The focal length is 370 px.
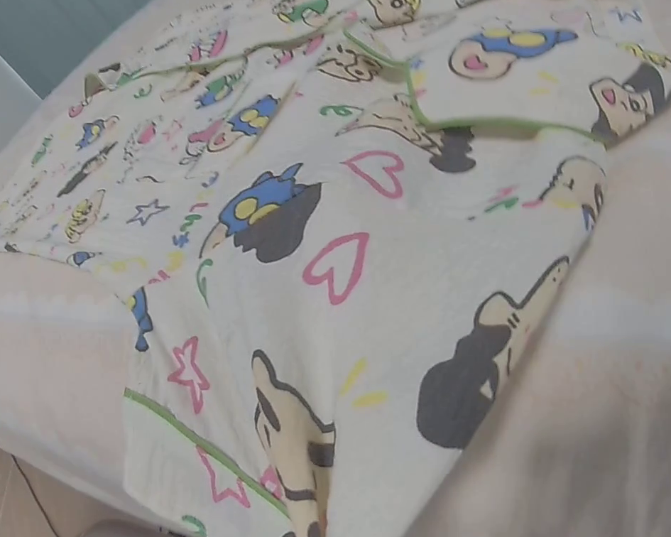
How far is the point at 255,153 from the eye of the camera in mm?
177

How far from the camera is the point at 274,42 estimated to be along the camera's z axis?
0.282 m

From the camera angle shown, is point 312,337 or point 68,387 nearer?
point 312,337

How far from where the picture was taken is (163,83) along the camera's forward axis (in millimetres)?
333

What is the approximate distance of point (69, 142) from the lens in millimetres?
345

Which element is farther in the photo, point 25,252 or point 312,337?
point 25,252

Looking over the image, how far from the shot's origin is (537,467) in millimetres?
83

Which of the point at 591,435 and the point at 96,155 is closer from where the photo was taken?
the point at 591,435

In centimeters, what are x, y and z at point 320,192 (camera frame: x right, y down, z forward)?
(-0.5, -2.5, 12.4)

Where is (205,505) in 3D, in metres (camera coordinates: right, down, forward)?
(-0.042, 0.074, 0.096)

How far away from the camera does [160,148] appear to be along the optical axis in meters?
0.236

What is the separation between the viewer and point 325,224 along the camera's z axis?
0.115m

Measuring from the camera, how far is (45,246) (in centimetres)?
21.4

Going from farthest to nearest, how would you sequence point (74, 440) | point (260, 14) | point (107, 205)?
point (260, 14)
point (107, 205)
point (74, 440)

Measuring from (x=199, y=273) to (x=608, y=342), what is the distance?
0.141m

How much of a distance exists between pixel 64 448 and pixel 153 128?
0.766 feet

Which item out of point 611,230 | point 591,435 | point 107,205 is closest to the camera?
point 591,435

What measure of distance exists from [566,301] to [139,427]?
0.148 m

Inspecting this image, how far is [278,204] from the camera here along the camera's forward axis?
5.26 inches

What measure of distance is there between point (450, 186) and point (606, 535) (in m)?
0.121

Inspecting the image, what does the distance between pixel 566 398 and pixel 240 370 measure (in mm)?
95

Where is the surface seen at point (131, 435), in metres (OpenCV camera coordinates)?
(-0.075, 0.059, 0.113)

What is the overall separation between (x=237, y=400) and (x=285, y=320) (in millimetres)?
29
